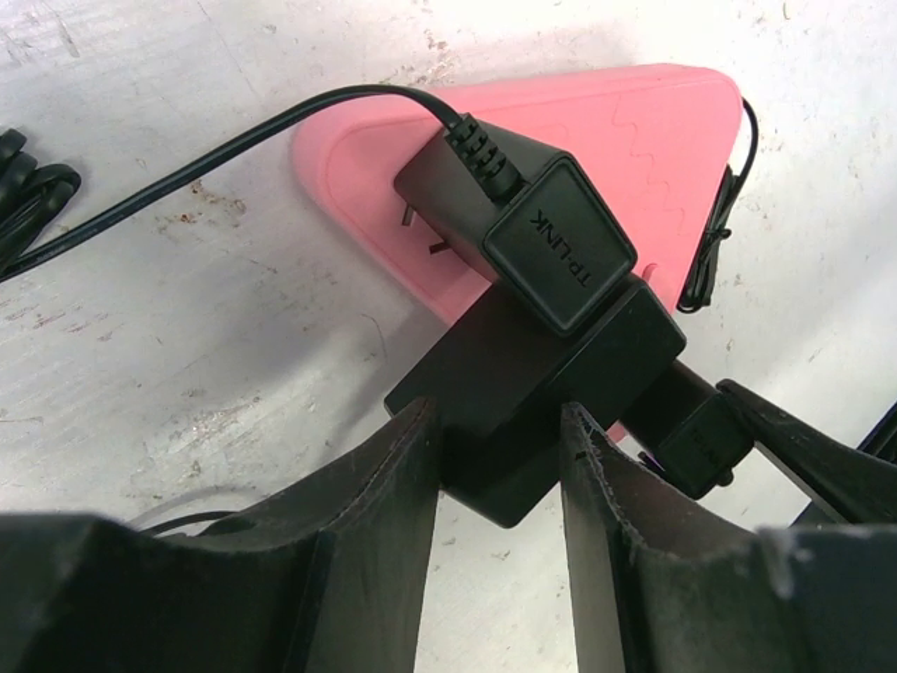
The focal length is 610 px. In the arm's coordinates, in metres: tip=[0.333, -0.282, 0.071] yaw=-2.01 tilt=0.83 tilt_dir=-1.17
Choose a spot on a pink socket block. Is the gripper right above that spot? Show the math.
Pink socket block: pixel (644, 119)
Going straight down, the gripper lands at: (498, 412)
Gap right in the image ≈ 0.062 m
Gap up in the image ≈ 0.070 m
Image right, in the arm's axes = (cos(yaw), sin(yaw)) = (cos(-2.01), sin(-2.01)) = (-0.425, -0.905)
Image up, in the arm's axes = (-sin(yaw), cos(yaw)) = (0.905, -0.425)
Move = gap right * image right + gap up * image up = 0.062 * (-0.425, -0.905) + 0.070 * (0.905, -0.425) = (0.037, -0.086) m
New position = tip + move = (0.333, -0.282) + (0.037, -0.086) = (0.370, -0.368) m
Distance to move = sqrt(0.037^2 + (-0.086)^2) = 0.094 m
Lined up (within 0.02 m)? 0.094 >= 0.02, so no
